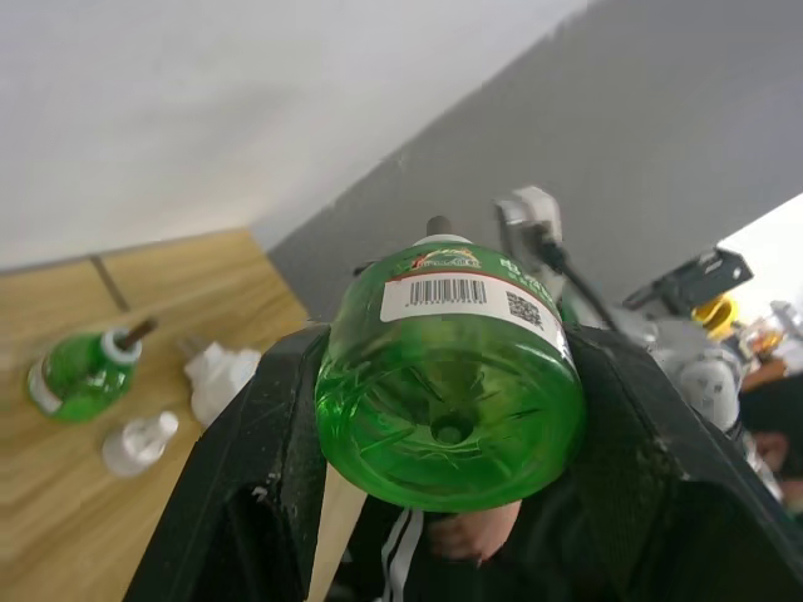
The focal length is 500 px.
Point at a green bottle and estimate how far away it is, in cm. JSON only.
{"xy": [451, 376], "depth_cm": 7.3}
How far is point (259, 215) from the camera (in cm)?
60.9
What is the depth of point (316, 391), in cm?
7.9
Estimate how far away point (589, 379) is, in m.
0.077
